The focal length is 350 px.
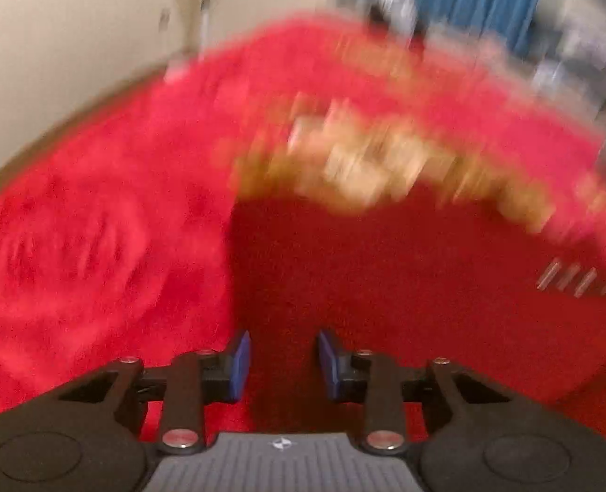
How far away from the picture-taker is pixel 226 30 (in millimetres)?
1608

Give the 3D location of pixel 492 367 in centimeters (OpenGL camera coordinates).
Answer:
(12.8, -8.0, -19.9)

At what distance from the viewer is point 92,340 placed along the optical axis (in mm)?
165

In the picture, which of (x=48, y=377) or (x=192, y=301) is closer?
(x=48, y=377)

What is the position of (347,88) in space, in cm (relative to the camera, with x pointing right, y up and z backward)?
(7.9, 27.3, -56.2)

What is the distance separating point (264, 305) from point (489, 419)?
0.16 m

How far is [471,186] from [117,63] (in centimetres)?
152.7

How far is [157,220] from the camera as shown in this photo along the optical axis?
241mm

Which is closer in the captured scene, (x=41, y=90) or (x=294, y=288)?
(x=294, y=288)

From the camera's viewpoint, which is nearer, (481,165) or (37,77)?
(481,165)

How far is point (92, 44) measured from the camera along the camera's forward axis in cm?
104.6

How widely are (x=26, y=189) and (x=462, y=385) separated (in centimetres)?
34.5

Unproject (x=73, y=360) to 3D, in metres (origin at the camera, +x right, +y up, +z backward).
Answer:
(-0.124, -0.062, -0.153)

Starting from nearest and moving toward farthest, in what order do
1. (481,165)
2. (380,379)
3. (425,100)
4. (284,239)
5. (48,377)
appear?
(380,379) → (48,377) → (284,239) → (481,165) → (425,100)

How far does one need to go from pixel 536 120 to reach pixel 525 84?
2.917 feet

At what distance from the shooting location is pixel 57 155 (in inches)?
11.22

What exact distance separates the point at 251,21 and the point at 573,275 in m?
1.87

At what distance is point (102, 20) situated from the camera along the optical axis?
1032 millimetres

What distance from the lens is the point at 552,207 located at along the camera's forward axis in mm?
443

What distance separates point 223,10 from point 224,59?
1.34 m

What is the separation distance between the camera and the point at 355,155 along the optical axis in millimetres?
385

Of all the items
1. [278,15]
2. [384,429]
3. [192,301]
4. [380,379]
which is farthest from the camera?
[278,15]

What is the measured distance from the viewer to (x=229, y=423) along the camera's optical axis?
0.484ft
